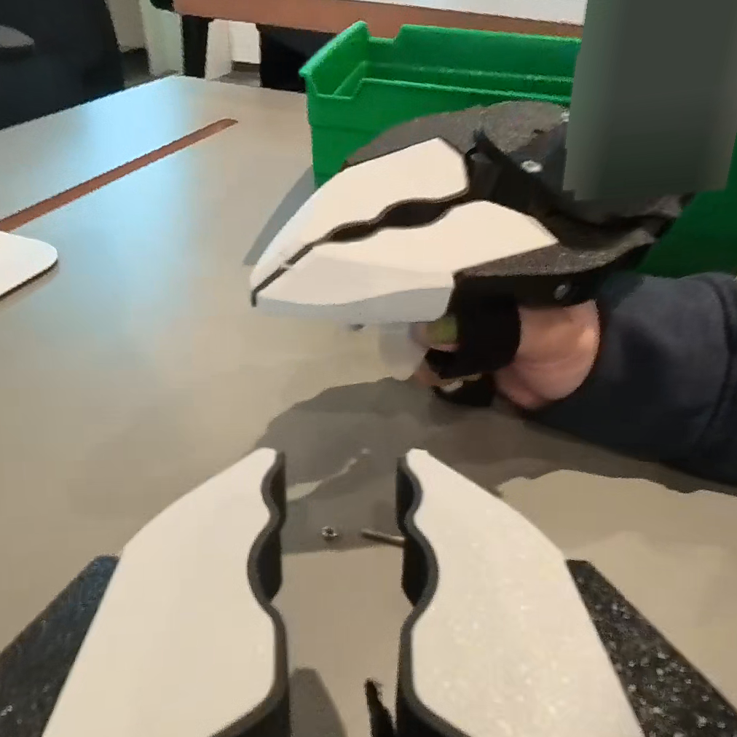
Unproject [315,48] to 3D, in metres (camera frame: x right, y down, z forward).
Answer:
(-0.069, -0.370, 0.819)

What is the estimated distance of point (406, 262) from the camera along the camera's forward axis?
17.9 centimetres

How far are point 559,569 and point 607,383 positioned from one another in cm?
19.1

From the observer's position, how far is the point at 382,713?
15.7 cm

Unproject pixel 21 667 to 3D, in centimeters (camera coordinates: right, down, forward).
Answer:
(-4.5, 3.8, 6.6)

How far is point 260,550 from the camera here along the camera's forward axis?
0.091m

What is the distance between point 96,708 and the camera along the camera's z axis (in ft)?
0.200

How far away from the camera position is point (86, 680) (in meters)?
0.065

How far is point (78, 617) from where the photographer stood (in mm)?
75

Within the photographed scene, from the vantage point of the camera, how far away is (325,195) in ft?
0.646

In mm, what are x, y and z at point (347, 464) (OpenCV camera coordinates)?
(-10, 44, 250)

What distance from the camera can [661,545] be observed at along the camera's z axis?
224 millimetres

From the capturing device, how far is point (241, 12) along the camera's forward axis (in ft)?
2.660
